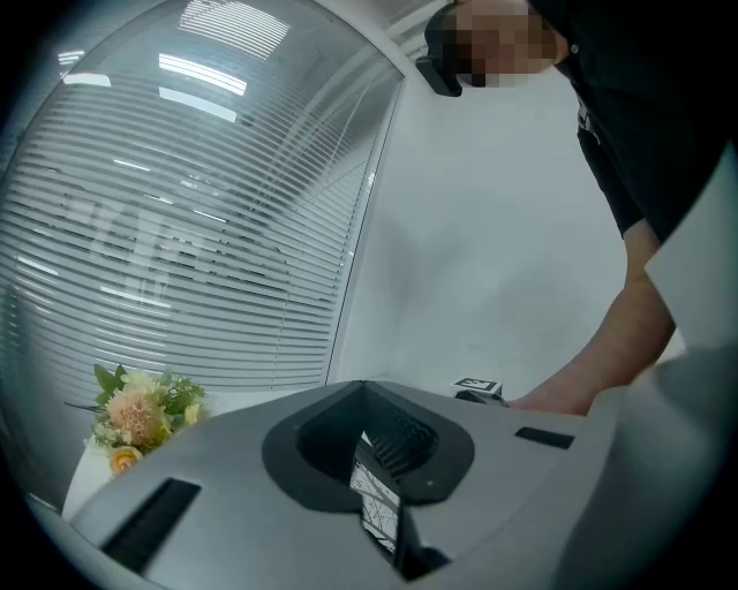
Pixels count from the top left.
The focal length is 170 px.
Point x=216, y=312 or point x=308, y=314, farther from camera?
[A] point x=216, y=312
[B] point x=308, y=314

[B]

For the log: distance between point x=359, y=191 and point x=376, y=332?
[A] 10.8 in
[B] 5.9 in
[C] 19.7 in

[C]

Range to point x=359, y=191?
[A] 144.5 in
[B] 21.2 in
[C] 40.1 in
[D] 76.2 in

[B]

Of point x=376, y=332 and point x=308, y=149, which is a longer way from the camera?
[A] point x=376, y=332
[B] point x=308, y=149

[A]

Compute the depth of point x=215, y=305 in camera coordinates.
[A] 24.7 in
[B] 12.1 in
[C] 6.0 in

[B]

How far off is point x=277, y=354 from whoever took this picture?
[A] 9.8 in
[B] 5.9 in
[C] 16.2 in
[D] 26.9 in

[C]

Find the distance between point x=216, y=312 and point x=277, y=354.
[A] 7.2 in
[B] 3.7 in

[A]

